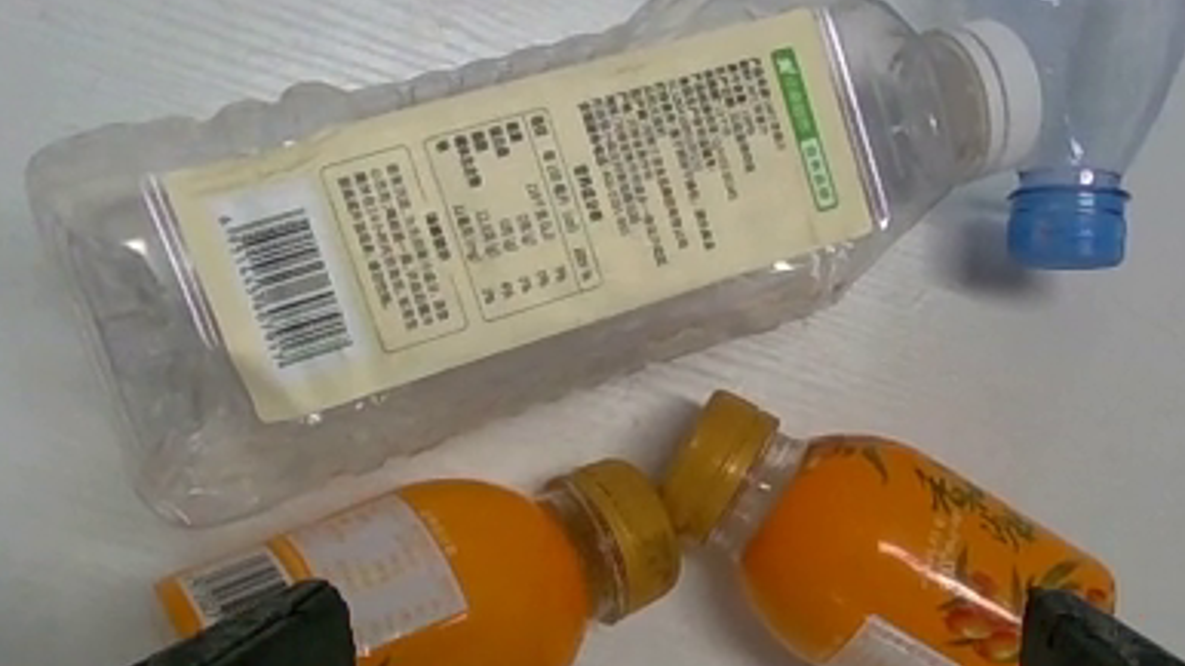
What is the distance between the blue cap at (x=1069, y=228) and the white cap at (x=1014, y=105), measured point to point?

Roughly 41 millimeters in a straight line.

Would the blue cap at (x=1069, y=228) go between two walls 10 millimeters apart? (yes/no)

no

For this image, determine the depth of the orange-filled bottle at (x=885, y=566).

About 295 millimeters from the camera.

Estimate the physical length of the blue cap at (x=1069, y=228) from the picture.

About 31 millimeters, I think.

how far away is the white cap at (x=1014, y=105) from the camera in this shot

301 millimeters, roughly.

